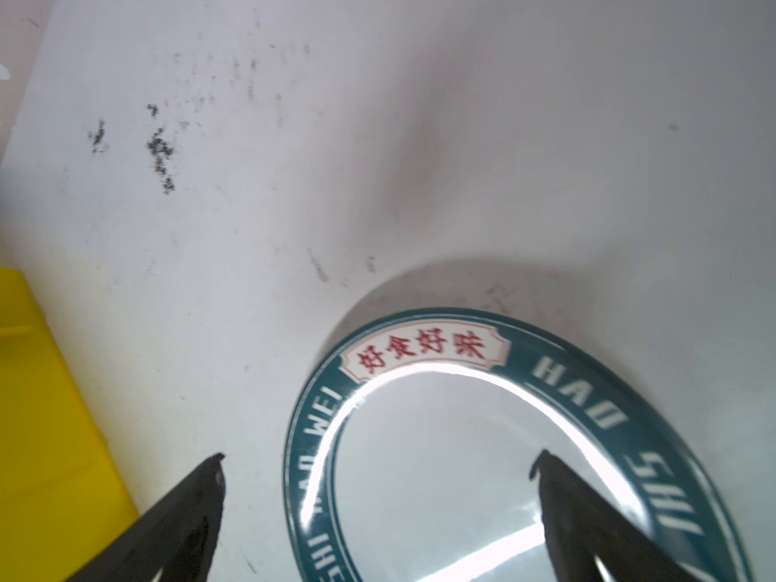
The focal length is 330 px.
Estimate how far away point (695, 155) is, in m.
0.109
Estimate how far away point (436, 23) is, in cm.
14.6
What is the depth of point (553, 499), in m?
0.086
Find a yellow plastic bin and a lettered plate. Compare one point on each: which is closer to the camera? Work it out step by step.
Yellow plastic bin: pixel (23, 495), depth: about 22.3 cm
Lettered plate: pixel (434, 405), depth: about 15.3 cm
Depths: 15.3 < 22.3
Closer: lettered plate
